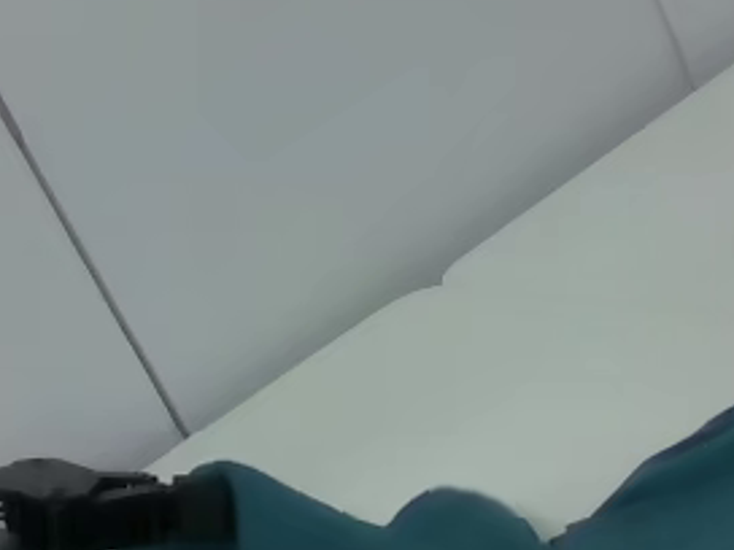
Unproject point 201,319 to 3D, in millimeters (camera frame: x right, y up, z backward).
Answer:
(-90, -24, -885)

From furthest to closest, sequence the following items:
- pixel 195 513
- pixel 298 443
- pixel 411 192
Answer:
pixel 411 192, pixel 298 443, pixel 195 513

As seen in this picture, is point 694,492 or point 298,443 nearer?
point 694,492

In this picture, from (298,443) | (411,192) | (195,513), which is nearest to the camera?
(195,513)

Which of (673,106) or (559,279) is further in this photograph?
(673,106)

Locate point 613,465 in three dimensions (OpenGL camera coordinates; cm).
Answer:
(9.2, -7.1, -61.6)

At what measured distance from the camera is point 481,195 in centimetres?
95.5

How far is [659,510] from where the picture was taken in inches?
22.10

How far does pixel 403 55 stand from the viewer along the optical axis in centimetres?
92.2

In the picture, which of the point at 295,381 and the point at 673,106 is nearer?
the point at 295,381

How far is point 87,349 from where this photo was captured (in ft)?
2.81

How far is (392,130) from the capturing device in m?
0.92

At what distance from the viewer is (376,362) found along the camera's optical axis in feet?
2.73

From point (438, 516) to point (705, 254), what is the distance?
0.22 metres

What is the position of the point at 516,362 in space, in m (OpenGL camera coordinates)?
(0.068, -0.040, -0.748)

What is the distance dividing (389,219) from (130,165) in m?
0.16

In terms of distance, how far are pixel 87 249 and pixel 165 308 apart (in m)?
0.06

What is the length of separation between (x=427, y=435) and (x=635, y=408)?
0.353 feet

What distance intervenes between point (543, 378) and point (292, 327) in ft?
0.74

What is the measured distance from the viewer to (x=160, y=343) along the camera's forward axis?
876 millimetres

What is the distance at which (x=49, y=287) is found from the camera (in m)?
0.84

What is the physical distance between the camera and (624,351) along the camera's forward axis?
70.5cm

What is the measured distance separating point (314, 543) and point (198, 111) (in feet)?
1.24
